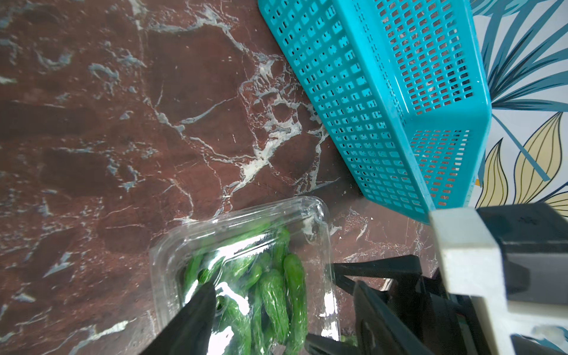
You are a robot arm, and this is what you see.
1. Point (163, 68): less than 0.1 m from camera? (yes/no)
No
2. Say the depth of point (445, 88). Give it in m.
0.324 m
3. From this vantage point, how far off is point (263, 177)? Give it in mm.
214 mm
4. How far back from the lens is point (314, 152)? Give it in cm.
25.4 cm
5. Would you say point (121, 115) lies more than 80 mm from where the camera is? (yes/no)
Yes
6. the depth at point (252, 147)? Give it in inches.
8.2 in
